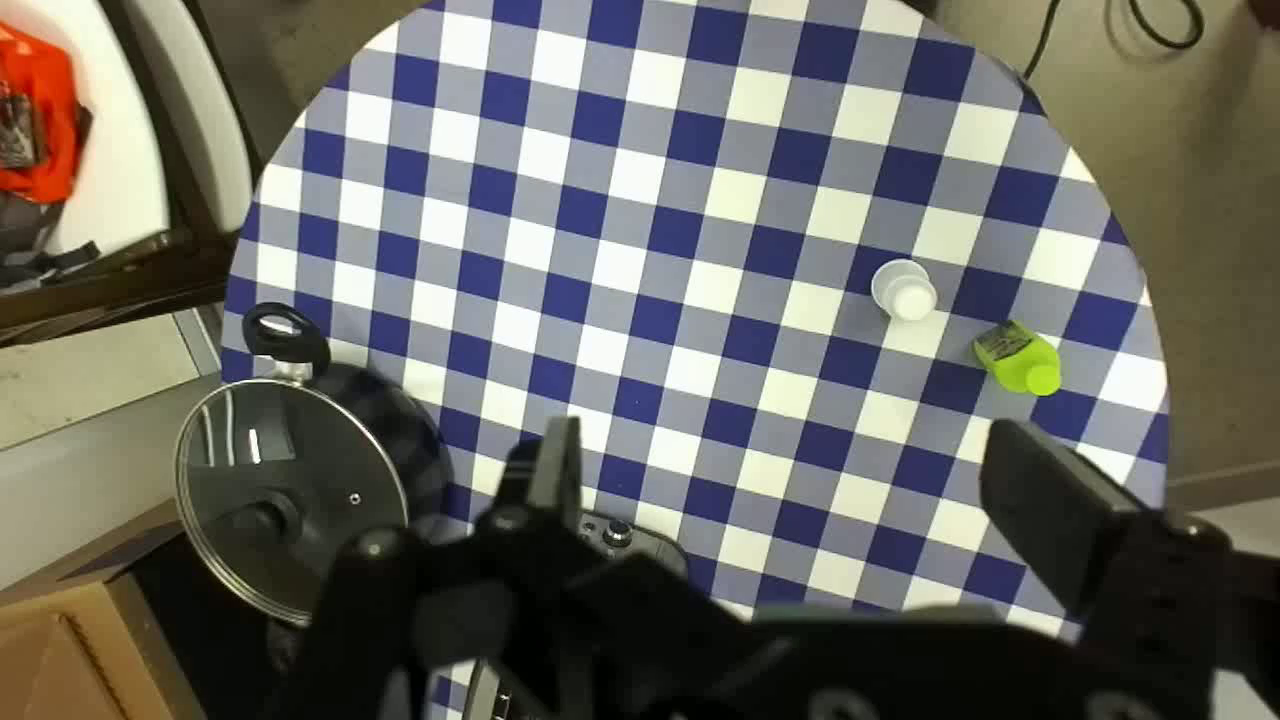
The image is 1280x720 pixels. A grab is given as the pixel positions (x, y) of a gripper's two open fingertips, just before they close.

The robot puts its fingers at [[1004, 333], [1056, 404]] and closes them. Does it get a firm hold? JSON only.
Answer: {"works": true}

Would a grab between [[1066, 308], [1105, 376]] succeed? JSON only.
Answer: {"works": false, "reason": "misses"}

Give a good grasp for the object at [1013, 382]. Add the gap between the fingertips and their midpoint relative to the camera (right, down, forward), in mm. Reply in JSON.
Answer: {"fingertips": [[985, 378], [1082, 355]], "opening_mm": 65, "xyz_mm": [284, 4, 531]}

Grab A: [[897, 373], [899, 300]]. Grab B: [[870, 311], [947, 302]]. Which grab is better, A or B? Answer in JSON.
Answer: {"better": "B", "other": "finger_hits_object"}

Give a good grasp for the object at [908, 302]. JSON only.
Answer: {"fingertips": [[906, 260], [908, 323]]}

